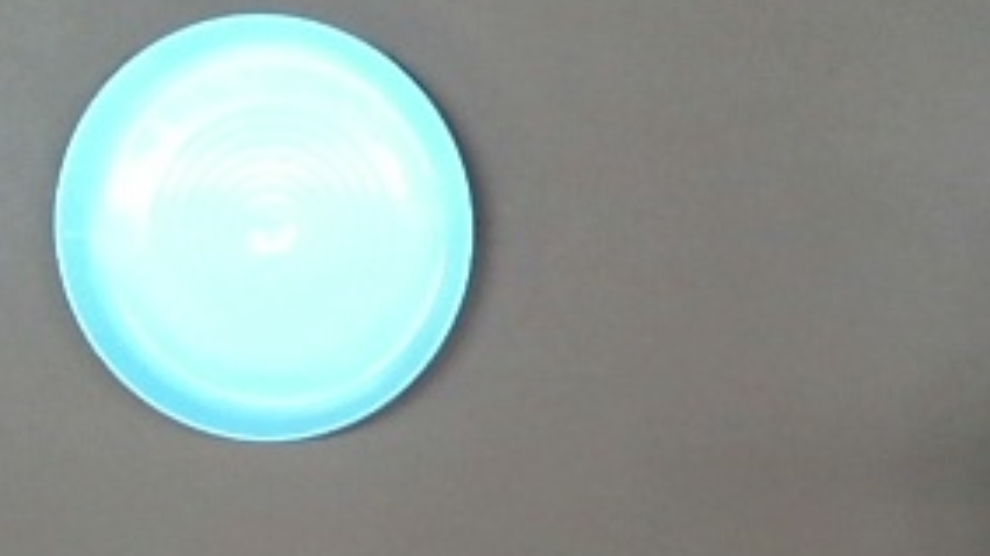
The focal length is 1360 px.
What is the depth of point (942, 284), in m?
0.607
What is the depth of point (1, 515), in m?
0.634
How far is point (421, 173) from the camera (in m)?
0.597
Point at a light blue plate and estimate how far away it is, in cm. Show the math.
Location: (264, 194)
Edge pixels: (264, 15), (264, 438)
Span in the image = 438 - 15 = 423 px
Physical span: about 18.5 cm
Distance from the camera = focal length * physical span / span in the image = 1360 * 18.5 / 423 = 59.5 cm
